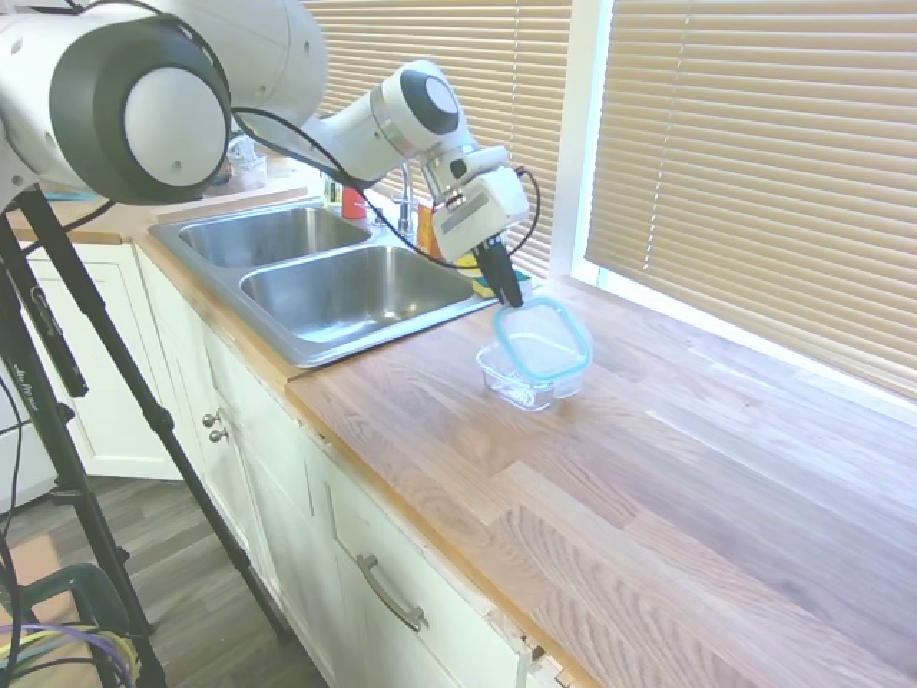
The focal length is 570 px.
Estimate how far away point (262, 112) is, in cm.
50.6
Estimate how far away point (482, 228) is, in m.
0.76
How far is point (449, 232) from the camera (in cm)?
83.5
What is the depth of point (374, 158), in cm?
70.4
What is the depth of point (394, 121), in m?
0.67
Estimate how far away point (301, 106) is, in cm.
52.0
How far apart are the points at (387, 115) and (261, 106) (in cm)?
20.6
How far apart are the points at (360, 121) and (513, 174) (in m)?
0.20
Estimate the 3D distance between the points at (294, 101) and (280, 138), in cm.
9.0
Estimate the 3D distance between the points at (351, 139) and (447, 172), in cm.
12.9
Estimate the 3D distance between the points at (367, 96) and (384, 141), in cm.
5.9
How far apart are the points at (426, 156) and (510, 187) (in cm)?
13.1
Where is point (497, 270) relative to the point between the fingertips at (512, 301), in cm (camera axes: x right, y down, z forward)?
-2.2, -4.2, -2.0
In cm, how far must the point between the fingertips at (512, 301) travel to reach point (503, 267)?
5.2
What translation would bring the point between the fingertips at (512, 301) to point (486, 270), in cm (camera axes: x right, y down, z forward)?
-3.6, -4.5, 0.3
